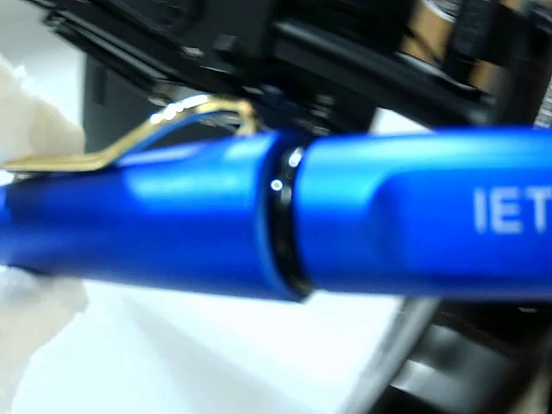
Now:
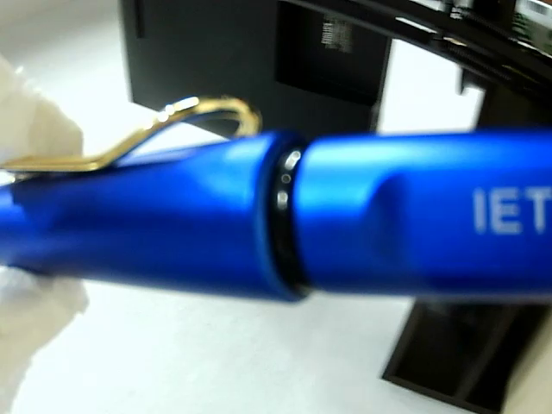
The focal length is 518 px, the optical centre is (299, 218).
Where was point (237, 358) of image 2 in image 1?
out of view
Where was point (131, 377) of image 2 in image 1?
out of view
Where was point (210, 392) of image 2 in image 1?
out of view
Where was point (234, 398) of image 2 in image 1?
out of view
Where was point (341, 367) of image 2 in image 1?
out of view
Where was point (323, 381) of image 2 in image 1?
out of view
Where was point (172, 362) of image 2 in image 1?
out of view
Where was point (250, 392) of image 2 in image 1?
out of view
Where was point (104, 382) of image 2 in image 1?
out of view
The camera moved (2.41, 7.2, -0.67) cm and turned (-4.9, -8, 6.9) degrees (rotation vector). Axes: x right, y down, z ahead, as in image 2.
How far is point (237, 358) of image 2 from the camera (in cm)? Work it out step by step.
Same point in image 1: out of view, so can't triangulate
Depth ≈ 52.6 cm
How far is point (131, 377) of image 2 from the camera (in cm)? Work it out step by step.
Same point in image 1: out of view, so can't triangulate
Depth ≈ 48.5 cm
